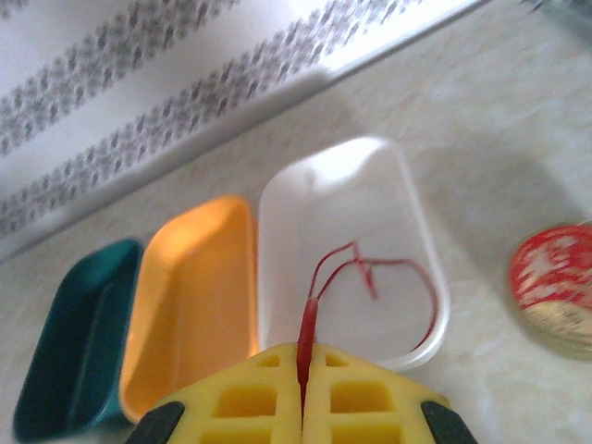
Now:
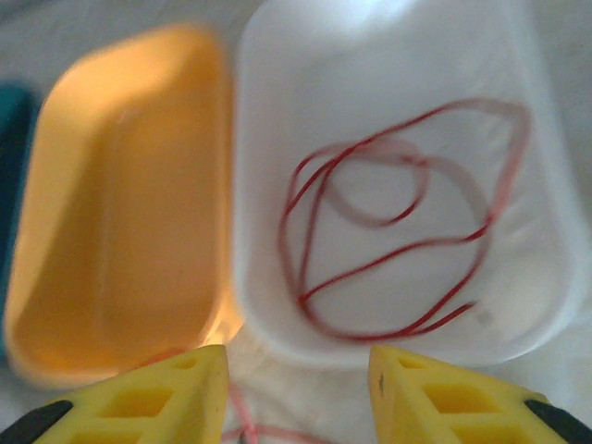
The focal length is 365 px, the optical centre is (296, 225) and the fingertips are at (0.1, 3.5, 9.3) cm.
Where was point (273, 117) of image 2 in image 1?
[283, 241]
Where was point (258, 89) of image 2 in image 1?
[271, 226]
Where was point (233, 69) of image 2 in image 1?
[255, 217]
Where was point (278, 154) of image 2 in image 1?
[288, 263]
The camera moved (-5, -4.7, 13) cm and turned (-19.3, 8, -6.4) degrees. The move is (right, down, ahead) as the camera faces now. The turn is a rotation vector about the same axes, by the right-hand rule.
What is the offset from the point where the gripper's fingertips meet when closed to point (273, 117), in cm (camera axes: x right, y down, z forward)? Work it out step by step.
Same point in image 1: (283, 241)
Lens distortion: small
Without the rotation = (283, 241) rotated by (19.3, -8, 6.4) degrees = (235, 109)
Disparity in x = 235 − 273 = -38 px
Pixels from centre = 235 − 296 = -61 px
Depth = (focal length × move right − pixels from centre × move ahead) / disparity = (365 × (-5) − (-61) × 13) / (-38) = (-1825 − (-793)) / (-38) = -1032 / (-38) = 27.2 cm
Right of the camera = (x − centre x) × depth / focal length = (273 − 296) × 27.2 / 365 = -1.7 cm
Down from the camera = (y − centre y) × depth / focal length = (117 − 225) × 27.2 / 365 = -8.0 cm
Offset = (right, down, depth) − fingertips = (-1.7, -8.0, 27.2) − (0.1, 3.5, 9.3) = (-1.8, -11.5, 17.9) cm
Between the fingers? no
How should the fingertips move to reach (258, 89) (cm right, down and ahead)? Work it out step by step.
Same point in image 1: (271, 226)
Lens distortion: small
Without the rotation = (271, 226) rotated by (19.3, -8, 6.4) degrees = (223, 91)
Disparity in x = 223 − 258 = -35 px
Pixels from centre = 223 − 296 = -73 px
Depth = (focal length × move right − pixels from centre × move ahead) / disparity = (365 × (-5) − (-73) × 13) / (-35) = (-1825 − (-949)) / (-35) = -876 / (-35) = 25.0 cm
Right of the camera = (x − centre x) × depth / focal length = (258 − 296) × 25.0 / 365 = -2.6 cm
Down from the camera = (y − centre y) × depth / focal length = (89 − 225) × 25.0 / 365 = -9.3 cm
Offset = (right, down, depth) − fingertips = (-2.6, -9.3, 25.0) − (0.1, 3.5, 9.3) = (-2.7, -12.8, 15.7) cm
Between the fingers? no
